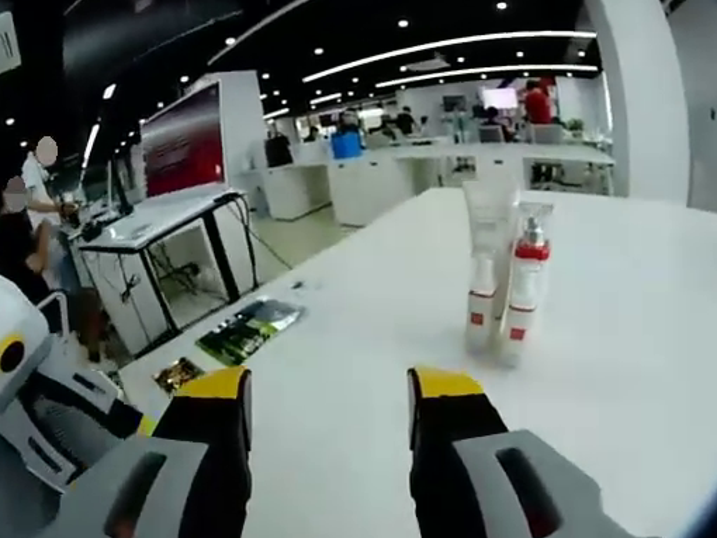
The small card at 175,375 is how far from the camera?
12.9 inches
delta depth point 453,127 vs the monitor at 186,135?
164.2 inches
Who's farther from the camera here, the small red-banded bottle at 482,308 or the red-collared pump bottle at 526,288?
the small red-banded bottle
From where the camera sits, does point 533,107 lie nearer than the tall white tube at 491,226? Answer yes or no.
no
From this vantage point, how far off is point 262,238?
130.7 inches
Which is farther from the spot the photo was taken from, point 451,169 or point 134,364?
point 451,169
